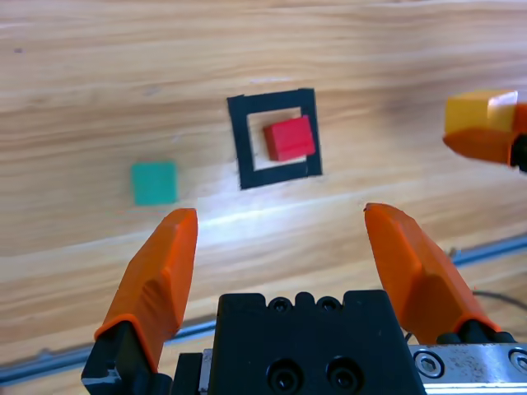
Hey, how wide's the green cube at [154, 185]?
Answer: ~4.0 centimetres
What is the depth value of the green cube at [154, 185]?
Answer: ~30.9 centimetres
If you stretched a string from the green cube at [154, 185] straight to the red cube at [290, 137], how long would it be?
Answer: ~14.3 centimetres
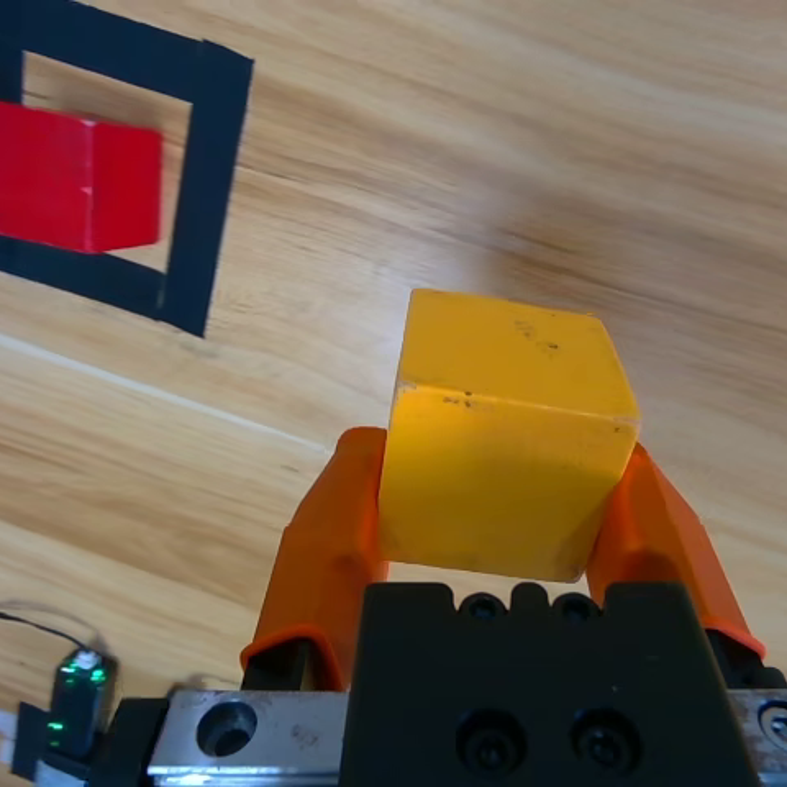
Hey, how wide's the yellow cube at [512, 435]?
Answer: ~4.1 centimetres
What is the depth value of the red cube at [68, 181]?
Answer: ~19.8 centimetres
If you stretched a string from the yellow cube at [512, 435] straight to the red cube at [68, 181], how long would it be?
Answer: ~17.6 centimetres
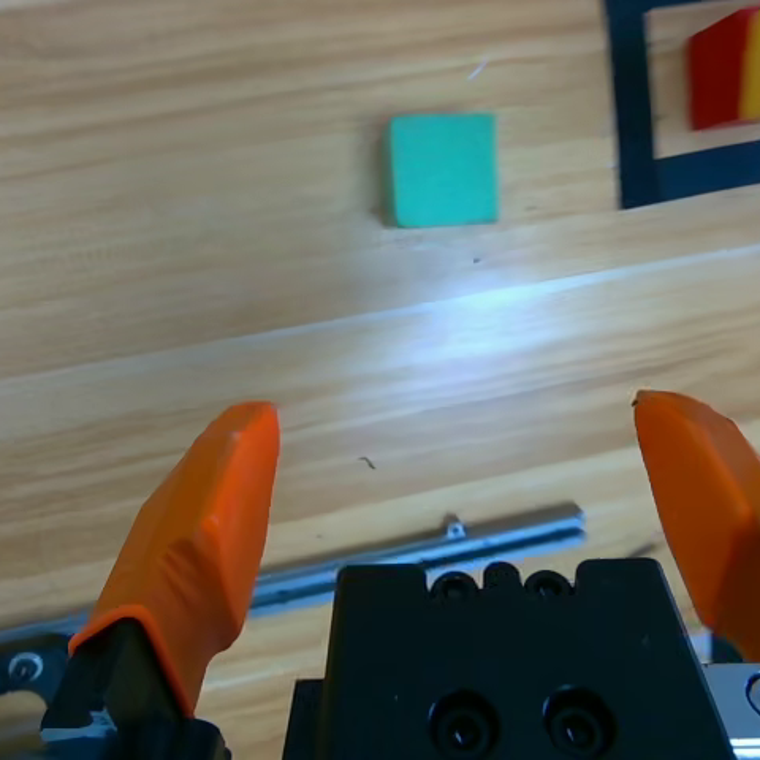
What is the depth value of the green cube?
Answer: ~23.3 centimetres
